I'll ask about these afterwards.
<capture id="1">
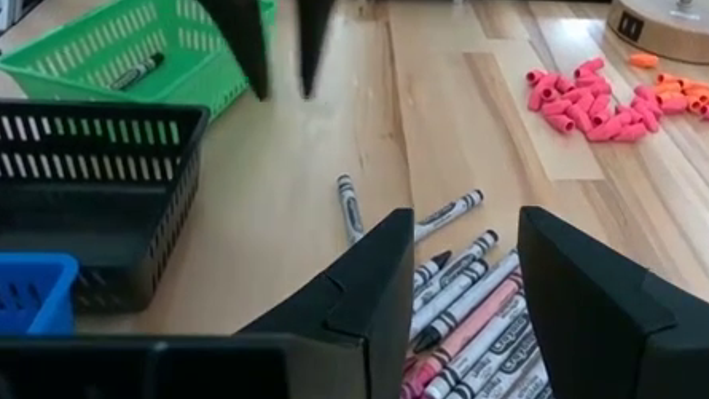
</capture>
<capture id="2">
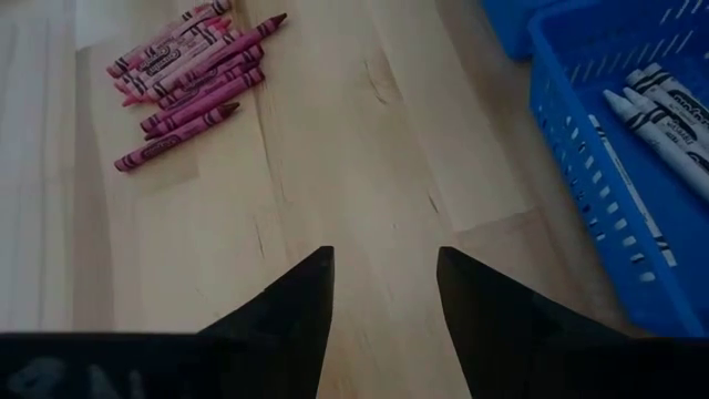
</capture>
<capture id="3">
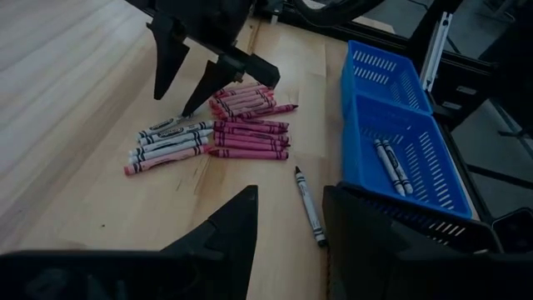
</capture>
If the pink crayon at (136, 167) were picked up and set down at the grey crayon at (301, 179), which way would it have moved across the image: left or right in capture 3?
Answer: Right
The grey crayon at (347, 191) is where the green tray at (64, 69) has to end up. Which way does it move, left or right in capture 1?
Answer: Right
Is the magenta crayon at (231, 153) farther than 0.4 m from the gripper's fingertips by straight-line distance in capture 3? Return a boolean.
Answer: False
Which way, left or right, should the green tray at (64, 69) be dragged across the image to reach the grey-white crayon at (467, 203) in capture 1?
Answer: Right
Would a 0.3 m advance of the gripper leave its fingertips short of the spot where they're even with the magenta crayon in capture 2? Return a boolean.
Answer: False
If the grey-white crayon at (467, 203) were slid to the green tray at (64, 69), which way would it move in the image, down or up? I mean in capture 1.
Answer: Up
